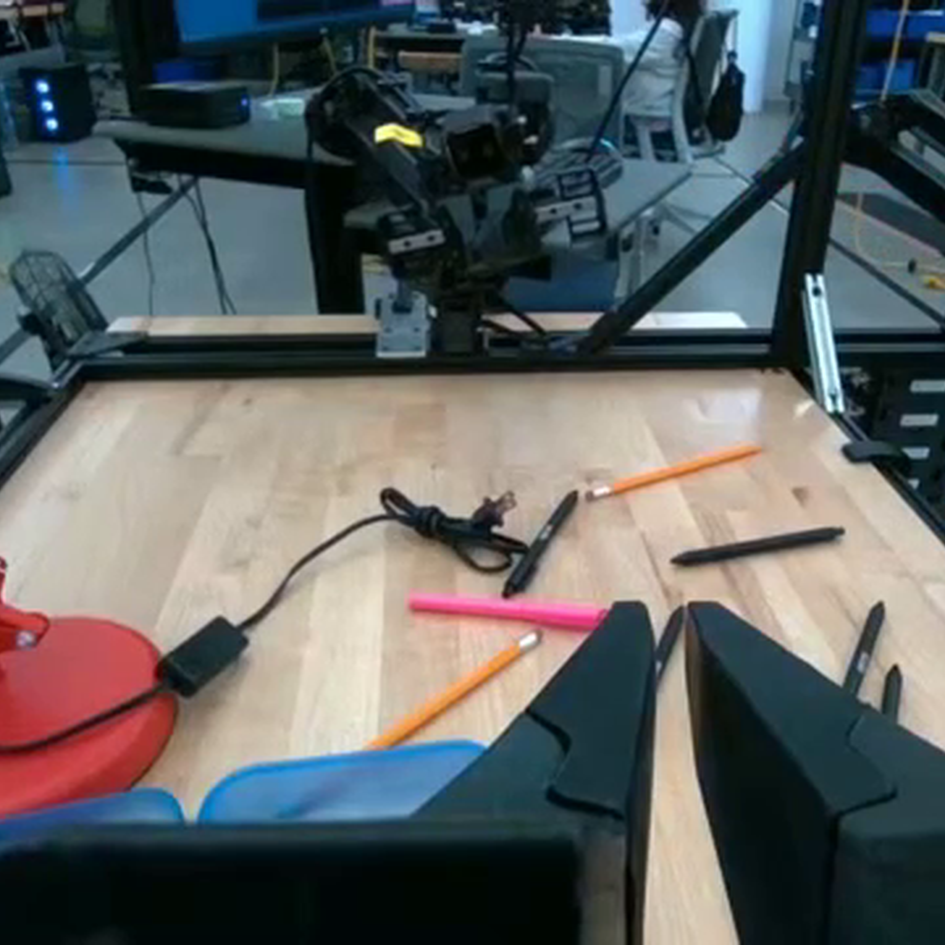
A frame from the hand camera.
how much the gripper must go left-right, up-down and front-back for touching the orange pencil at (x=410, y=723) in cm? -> left by 10.6; down by 23.7; forward by 30.8
